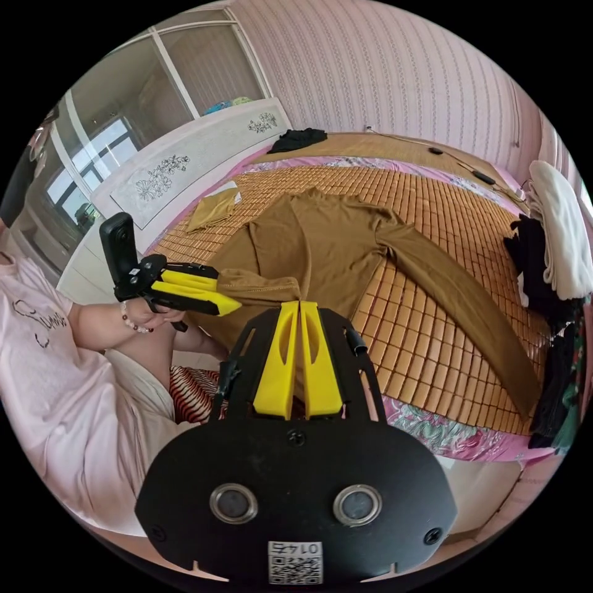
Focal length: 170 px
What's the z-distance of the spot at pixel (x=380, y=264) from the camera?
A: 12 centimetres
B: 37 centimetres
C: 7 centimetres
D: 21 centimetres
Answer:
B: 37 centimetres
the spot at pixel (x=429, y=419) or the spot at pixel (x=220, y=227) nearer to camera
A: the spot at pixel (x=429, y=419)
B: the spot at pixel (x=220, y=227)
Answer:
A: the spot at pixel (x=429, y=419)
Compare the spot at pixel (x=265, y=238) with the spot at pixel (x=217, y=238): which one is closer to the camera?
A: the spot at pixel (x=265, y=238)
B: the spot at pixel (x=217, y=238)
Answer:
A: the spot at pixel (x=265, y=238)
distance camera the spot at pixel (x=419, y=227)
A: 95 centimetres
B: 62 centimetres
C: 40 centimetres
Answer:
C: 40 centimetres
Tell me the distance between the spot at pixel (x=412, y=344) and the spot at pixel (x=419, y=227).
A: 35 centimetres
B: 20 centimetres
Answer:
A: 35 centimetres
Give the depth of the spot at pixel (x=412, y=344) relative to the camera.
A: 27 centimetres
B: 13 centimetres
C: 6 centimetres
Answer:
A: 27 centimetres
what is distance between the spot at pixel (x=217, y=238) and the spot at pixel (x=429, y=419)
A: 39 centimetres
B: 81 centimetres
Answer:
B: 81 centimetres
